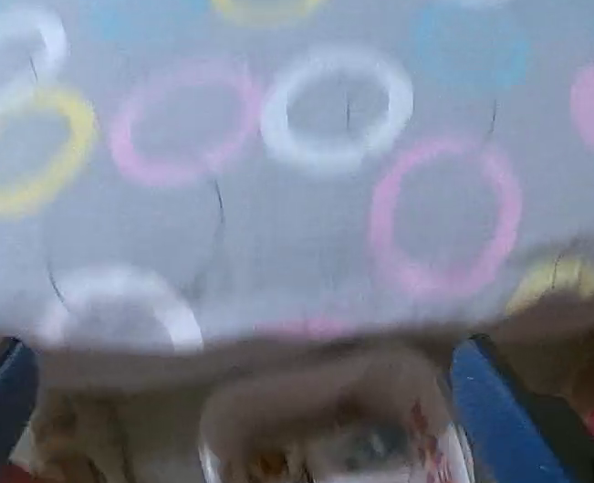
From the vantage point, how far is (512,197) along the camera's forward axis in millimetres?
340

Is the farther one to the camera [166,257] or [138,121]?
[138,121]

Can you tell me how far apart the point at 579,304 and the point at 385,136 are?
180 mm

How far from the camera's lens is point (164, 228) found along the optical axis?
0.323 m

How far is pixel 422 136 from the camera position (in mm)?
360

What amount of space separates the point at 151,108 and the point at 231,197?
93 millimetres

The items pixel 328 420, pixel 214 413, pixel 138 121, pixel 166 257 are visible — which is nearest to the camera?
pixel 166 257

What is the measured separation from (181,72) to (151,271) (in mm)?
155

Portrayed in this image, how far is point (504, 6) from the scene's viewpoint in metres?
0.435

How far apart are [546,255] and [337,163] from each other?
0.146m

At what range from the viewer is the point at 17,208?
32.4 cm

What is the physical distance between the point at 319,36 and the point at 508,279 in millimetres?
225

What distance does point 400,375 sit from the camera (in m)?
0.547

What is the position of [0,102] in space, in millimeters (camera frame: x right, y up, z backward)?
(-220, 101, -367)

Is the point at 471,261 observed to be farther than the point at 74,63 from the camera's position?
No

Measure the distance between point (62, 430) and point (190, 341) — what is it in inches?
15.76

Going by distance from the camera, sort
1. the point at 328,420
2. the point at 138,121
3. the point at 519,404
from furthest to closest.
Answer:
the point at 328,420 > the point at 138,121 > the point at 519,404

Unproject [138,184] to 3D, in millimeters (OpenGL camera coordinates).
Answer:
(-98, 34, -336)

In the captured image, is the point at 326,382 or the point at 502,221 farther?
the point at 326,382

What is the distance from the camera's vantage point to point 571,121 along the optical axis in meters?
0.372

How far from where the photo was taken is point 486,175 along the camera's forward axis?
347 millimetres

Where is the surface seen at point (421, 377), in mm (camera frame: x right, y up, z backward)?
(122, -133, -530)

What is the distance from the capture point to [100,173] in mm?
339
